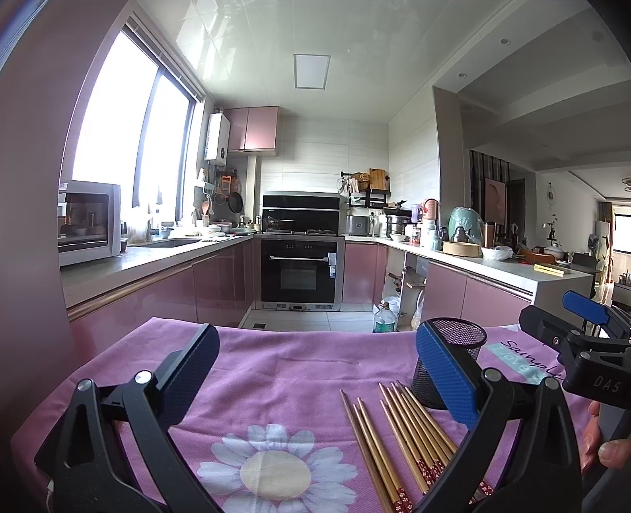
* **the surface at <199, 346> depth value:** 8.9 cm.
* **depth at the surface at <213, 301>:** 128.2 cm.
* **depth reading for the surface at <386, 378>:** 30.7 cm.
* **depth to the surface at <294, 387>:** 28.5 cm.
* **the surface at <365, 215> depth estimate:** 288.7 cm.
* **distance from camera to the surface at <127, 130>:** 107.3 cm.
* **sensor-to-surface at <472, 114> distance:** 196.0 cm.
